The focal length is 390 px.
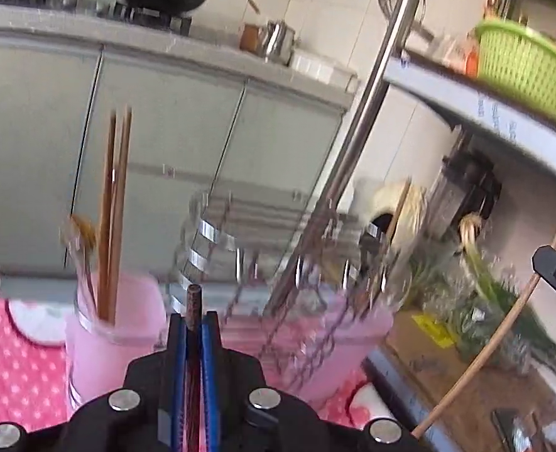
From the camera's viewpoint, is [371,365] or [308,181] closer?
[371,365]

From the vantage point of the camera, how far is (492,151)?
0.809 meters

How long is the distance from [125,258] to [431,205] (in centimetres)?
88.6

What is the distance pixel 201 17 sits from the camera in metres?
1.361

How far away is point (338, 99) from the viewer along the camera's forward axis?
1.195 m

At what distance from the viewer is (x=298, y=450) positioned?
0.202 feet

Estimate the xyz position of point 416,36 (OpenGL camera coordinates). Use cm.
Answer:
(28.2, 35.3, -64.6)

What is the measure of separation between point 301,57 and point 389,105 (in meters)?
0.372

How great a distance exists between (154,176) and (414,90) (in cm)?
73.2

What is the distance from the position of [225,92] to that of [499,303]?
2.724 feet

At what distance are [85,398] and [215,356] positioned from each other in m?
0.232

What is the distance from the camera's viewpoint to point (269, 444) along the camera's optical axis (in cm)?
6.8

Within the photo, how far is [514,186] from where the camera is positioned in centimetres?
76.5

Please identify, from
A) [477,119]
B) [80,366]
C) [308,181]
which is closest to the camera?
[80,366]

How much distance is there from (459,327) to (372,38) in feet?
3.087

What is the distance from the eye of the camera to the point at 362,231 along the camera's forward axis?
0.982 ft

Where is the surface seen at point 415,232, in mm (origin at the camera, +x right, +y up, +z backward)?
(243, -12, -650)

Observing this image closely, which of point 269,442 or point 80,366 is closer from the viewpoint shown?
point 269,442

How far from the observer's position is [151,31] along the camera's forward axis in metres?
0.800

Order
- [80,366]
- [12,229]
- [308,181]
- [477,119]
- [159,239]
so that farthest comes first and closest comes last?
1. [308,181]
2. [159,239]
3. [12,229]
4. [477,119]
5. [80,366]

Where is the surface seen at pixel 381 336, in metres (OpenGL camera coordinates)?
(0.097, -0.098, -0.336)

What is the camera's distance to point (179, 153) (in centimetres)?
102.8

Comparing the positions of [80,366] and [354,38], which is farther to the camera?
[354,38]
